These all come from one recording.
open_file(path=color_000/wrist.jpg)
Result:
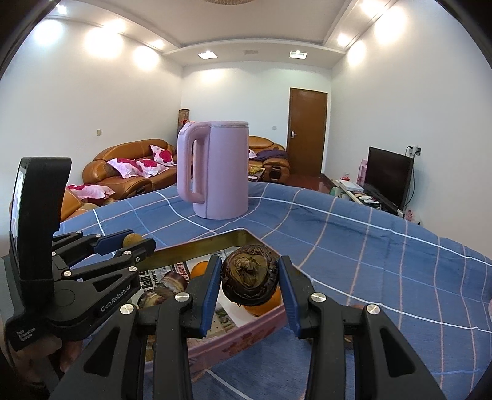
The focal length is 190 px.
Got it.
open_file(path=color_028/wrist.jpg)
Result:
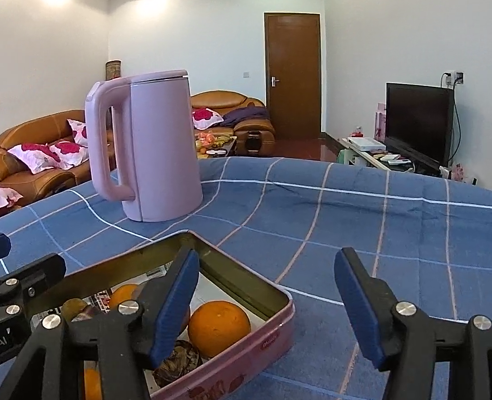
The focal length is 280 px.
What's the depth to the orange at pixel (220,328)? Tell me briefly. It's 18 cm away.
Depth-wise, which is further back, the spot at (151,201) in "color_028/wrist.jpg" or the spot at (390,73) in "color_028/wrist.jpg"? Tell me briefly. The spot at (390,73) in "color_028/wrist.jpg" is the farther one.
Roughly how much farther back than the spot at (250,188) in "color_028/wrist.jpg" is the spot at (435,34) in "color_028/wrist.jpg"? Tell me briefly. The spot at (435,34) in "color_028/wrist.jpg" is farther by 81 cm.
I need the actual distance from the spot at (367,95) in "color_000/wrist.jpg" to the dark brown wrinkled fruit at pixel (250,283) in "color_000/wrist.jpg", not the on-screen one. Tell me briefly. It comes to 286 cm.
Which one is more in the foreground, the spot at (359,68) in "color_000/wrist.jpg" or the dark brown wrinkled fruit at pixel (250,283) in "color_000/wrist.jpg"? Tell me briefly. That's the dark brown wrinkled fruit at pixel (250,283) in "color_000/wrist.jpg".
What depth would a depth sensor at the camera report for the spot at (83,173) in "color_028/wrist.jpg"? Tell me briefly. The camera is 199 cm from the spot at (83,173) in "color_028/wrist.jpg".
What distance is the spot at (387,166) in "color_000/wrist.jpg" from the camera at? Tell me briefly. Estimated at 136 cm.
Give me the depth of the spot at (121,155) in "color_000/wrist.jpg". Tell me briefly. It's about 210 cm away.
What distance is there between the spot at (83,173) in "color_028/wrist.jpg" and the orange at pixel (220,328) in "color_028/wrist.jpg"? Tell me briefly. Estimated: 225 cm.
